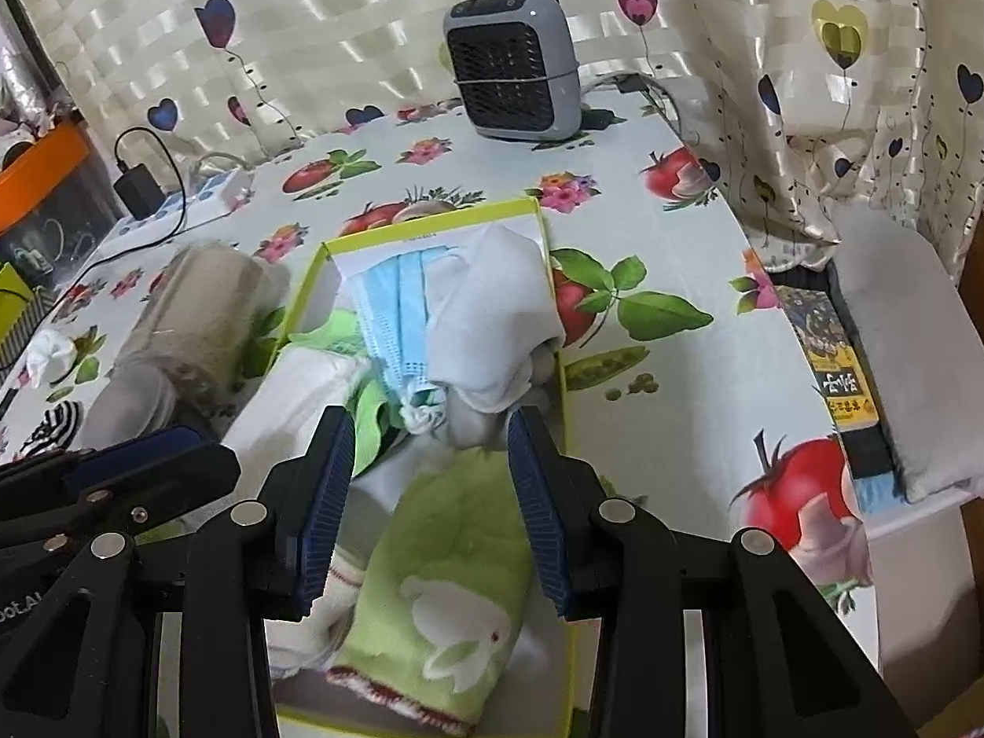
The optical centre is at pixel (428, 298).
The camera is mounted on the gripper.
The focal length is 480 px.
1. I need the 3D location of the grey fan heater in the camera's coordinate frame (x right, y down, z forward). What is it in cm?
[6.7, -20.2, 34.6]
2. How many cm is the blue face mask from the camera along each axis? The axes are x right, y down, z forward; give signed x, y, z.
[-1.9, -0.2, 24.5]
